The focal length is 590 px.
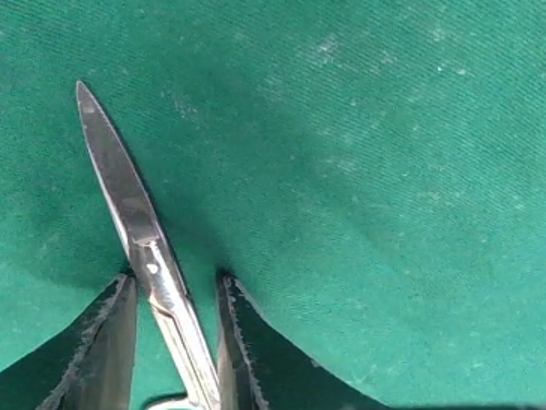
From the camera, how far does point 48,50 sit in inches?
4.05

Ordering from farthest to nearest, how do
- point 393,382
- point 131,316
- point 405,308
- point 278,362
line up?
1. point 393,382
2. point 405,308
3. point 131,316
4. point 278,362

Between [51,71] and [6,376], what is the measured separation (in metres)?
0.055

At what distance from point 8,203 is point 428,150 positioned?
92 mm

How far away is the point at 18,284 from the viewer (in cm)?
14.3

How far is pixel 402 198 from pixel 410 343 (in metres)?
0.053

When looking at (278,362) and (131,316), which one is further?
(131,316)

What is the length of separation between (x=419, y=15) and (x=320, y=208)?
0.046m

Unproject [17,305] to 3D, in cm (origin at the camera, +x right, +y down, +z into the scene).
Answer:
(-6.7, 2.7, 14.8)

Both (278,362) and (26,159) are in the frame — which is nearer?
(278,362)

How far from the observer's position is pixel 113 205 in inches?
4.96

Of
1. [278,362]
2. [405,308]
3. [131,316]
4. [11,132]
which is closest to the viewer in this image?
[278,362]

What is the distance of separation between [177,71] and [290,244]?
0.051 metres

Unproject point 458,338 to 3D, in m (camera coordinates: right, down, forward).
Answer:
(0.050, 0.036, 0.166)

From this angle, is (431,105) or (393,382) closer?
(431,105)

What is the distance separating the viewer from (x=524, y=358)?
0.569ft

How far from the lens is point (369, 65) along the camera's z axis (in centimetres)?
11.0

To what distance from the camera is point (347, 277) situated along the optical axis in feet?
0.485

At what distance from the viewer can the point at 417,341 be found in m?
0.166

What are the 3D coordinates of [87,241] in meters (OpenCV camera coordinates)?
(-0.044, 0.008, 0.134)

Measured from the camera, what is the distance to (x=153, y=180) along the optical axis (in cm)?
12.4

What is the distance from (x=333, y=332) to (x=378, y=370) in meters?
0.023

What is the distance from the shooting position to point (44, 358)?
0.297 feet
